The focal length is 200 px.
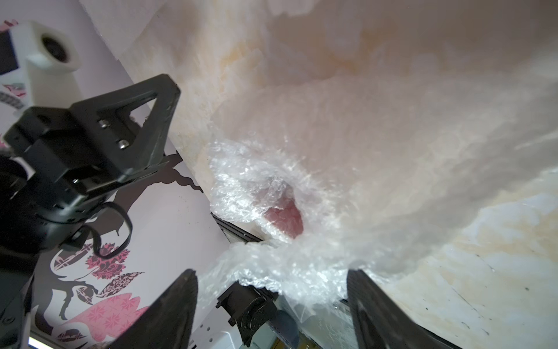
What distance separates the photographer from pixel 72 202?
14.9 cm

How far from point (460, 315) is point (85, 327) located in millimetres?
742

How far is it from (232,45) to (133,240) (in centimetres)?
54.9

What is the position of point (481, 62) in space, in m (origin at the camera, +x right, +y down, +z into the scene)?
(0.102, -0.048, 0.095)

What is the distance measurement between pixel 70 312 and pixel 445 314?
0.720m

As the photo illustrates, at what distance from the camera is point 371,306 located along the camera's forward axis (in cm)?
7.3

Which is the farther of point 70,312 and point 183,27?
point 70,312

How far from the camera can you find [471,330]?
193mm

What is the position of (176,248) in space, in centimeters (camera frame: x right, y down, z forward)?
(-29.2, 22.6, 59.2)

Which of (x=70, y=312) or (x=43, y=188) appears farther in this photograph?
(x=70, y=312)

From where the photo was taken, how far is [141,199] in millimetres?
525

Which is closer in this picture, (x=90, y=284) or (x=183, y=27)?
(x=183, y=27)

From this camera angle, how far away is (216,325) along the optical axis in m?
0.344

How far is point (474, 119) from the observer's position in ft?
0.353

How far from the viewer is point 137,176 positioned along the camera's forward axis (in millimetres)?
179

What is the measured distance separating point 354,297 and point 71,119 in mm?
233

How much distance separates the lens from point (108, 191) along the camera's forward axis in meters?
0.164
